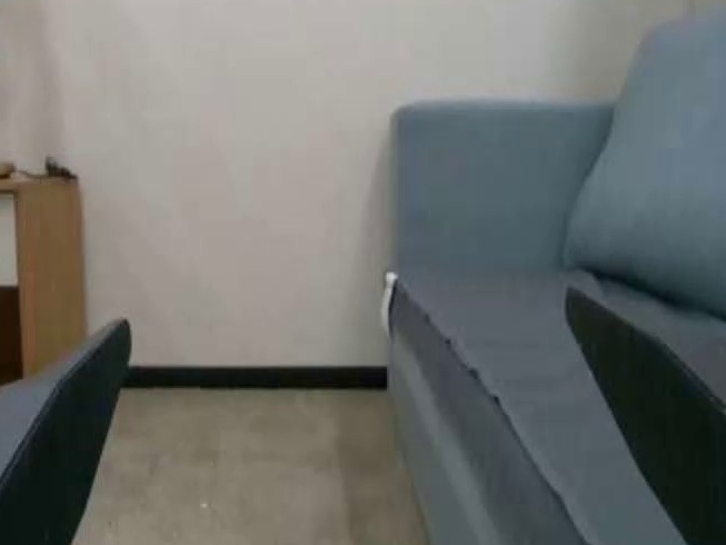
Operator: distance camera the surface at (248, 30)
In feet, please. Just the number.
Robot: 4.5
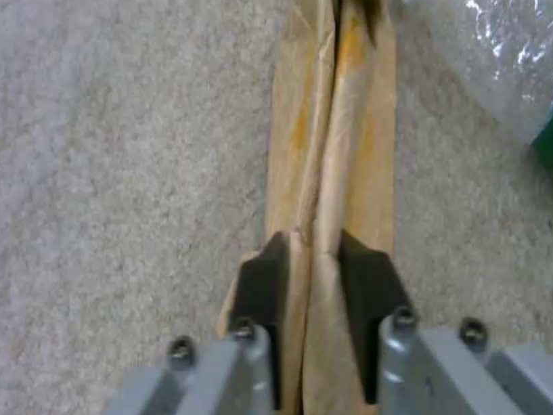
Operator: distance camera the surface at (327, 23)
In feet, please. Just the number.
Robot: 0.4
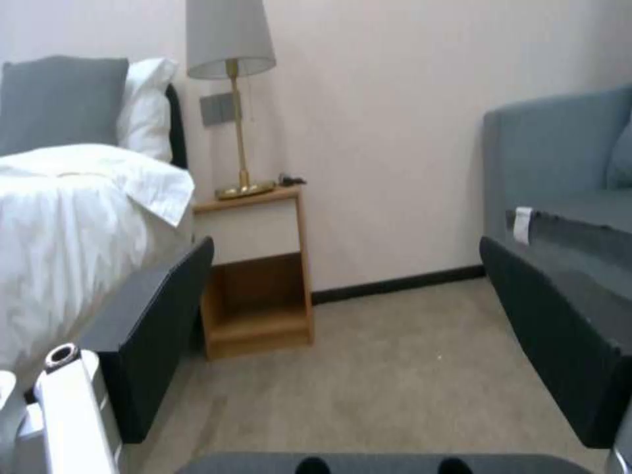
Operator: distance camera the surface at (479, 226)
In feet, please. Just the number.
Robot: 4.9
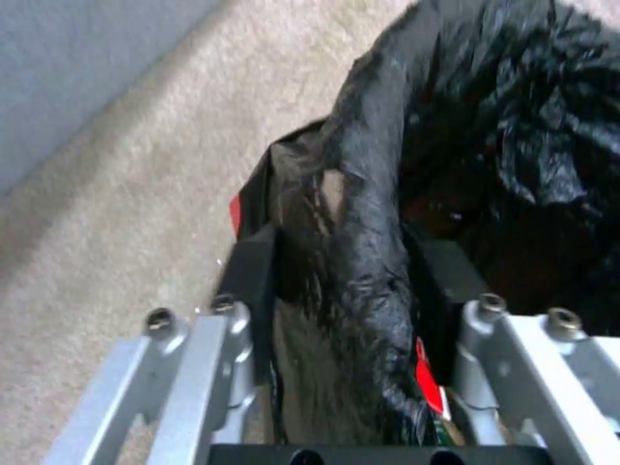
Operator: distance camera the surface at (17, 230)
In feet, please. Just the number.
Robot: 1.0
